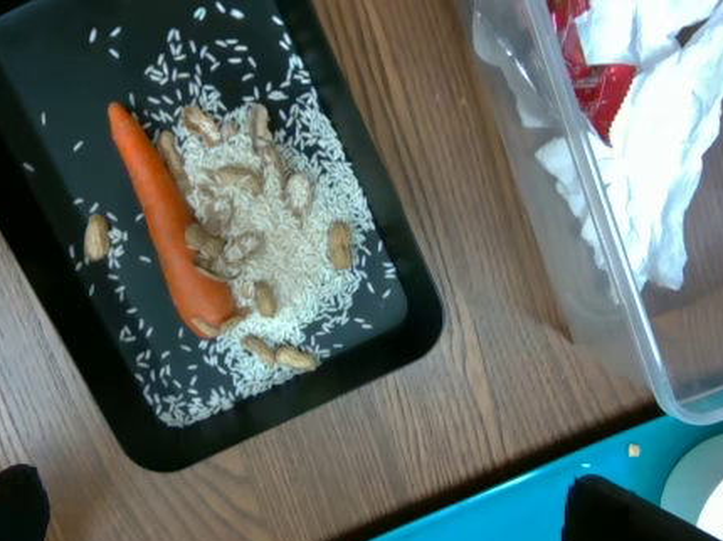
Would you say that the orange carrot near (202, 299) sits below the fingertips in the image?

no

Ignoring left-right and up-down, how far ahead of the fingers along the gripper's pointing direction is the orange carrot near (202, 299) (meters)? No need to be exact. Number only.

0.20

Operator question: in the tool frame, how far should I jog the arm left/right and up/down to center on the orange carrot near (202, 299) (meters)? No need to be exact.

0.06 to the left; 0.06 down

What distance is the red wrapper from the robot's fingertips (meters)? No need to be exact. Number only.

0.26

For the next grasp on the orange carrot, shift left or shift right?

left

